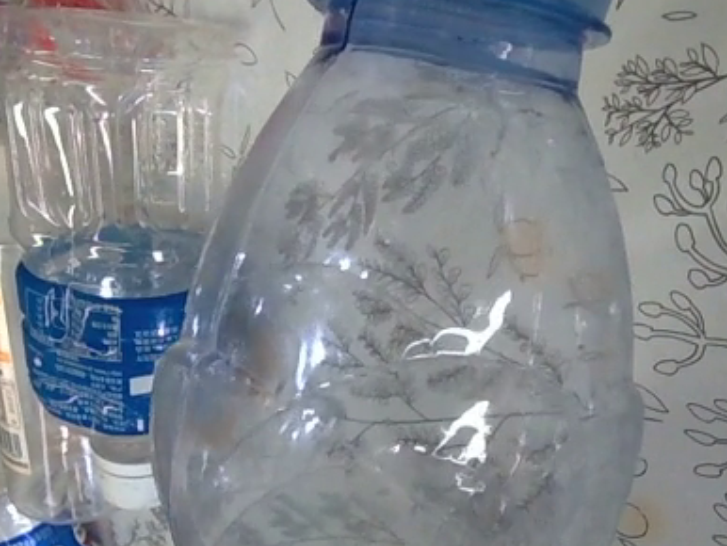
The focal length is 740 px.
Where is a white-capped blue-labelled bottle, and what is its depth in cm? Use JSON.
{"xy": [112, 95], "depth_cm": 20.1}
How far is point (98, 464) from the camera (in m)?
0.254
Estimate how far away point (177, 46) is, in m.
0.216
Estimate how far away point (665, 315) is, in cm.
14.9
